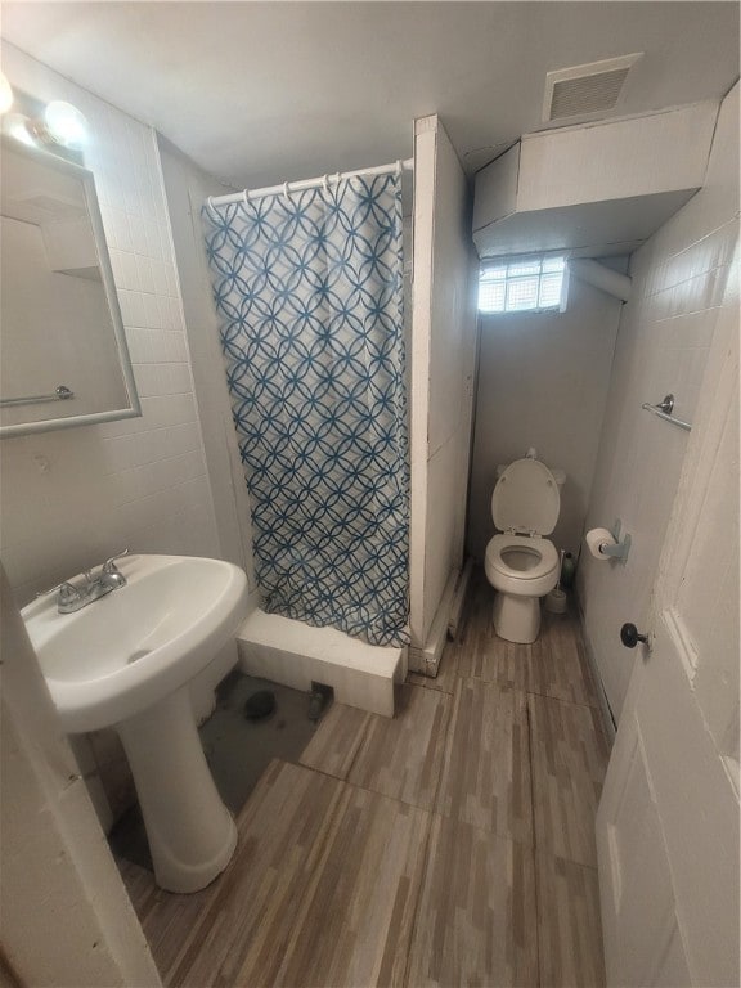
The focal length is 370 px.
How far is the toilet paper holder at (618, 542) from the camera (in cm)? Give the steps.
Endpoints: (627, 533), (608, 561)
Physical size ≈ 14.4 cm
Size in pixels = √((627 - 608)² + (561 - 533)²) = 34 px
Depth = focal length · physical size / size in pixels = 370 · 14.4 / 34 = 156.7 cm
